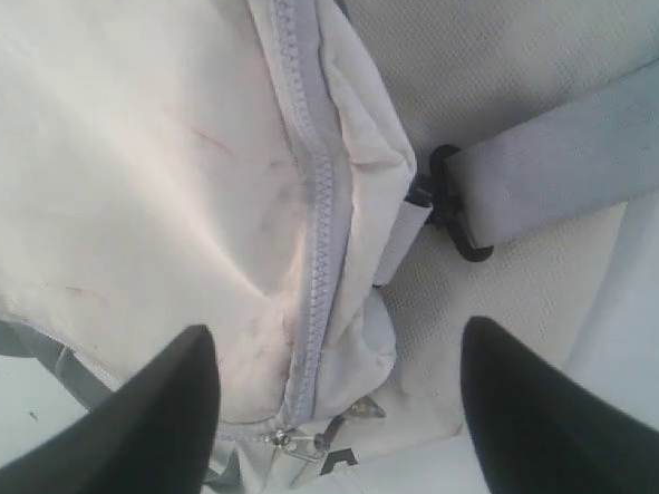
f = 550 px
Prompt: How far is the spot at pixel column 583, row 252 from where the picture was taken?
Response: 8.4 inches

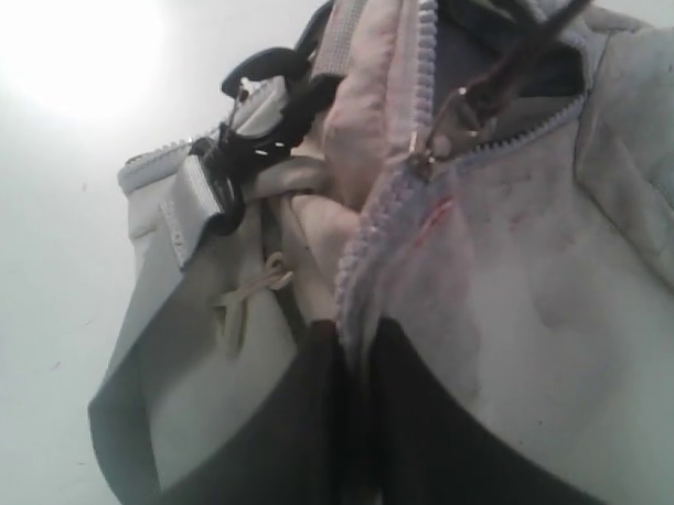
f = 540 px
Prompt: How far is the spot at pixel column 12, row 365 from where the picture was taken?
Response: 10.1 inches

